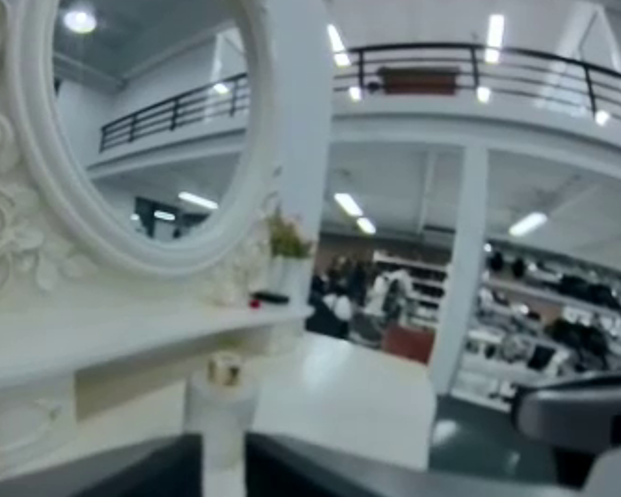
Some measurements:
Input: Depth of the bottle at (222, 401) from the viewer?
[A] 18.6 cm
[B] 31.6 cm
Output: [A] 18.6 cm
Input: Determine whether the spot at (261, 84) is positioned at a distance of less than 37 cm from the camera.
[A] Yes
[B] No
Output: [B] No
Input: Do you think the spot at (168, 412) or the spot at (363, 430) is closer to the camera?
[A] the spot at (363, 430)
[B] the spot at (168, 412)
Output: [B] the spot at (168, 412)
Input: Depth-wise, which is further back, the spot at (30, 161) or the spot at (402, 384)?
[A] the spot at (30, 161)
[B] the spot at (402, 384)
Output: [B] the spot at (402, 384)
